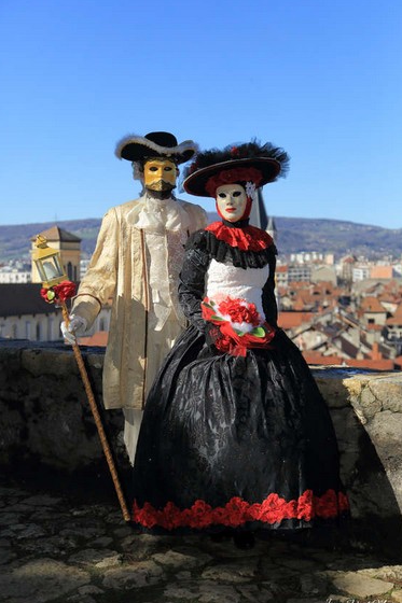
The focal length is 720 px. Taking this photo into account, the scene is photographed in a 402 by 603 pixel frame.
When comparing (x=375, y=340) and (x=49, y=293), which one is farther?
(x=375, y=340)

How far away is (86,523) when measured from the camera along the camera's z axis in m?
4.06

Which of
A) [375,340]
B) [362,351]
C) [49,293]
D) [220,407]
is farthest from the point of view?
[375,340]

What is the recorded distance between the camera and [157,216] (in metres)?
4.19

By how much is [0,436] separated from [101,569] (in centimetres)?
173

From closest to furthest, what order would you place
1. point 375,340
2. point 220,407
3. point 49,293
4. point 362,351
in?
point 220,407 → point 49,293 → point 362,351 → point 375,340

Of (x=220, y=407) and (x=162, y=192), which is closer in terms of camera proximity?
(x=220, y=407)

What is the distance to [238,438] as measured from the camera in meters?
3.28

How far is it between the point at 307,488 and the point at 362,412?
63cm

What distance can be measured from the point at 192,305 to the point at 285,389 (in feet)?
2.31

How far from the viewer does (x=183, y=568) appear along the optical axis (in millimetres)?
3432

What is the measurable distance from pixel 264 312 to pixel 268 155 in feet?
2.76

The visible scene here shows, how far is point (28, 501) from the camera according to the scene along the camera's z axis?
4422 millimetres

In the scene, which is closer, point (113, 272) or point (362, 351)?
point (113, 272)

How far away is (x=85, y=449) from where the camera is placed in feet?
15.0

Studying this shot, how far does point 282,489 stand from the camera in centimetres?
323

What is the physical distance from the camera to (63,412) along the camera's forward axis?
15.2ft

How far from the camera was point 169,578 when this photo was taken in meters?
3.31

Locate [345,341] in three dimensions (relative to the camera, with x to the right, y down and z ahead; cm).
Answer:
(1123, 314, 5594)

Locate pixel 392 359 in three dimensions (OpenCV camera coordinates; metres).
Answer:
(13.51, 4.06, 50.65)

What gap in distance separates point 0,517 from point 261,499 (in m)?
1.70

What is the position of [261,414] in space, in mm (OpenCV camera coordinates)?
(277, 518, 3313)

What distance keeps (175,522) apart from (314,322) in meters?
64.9
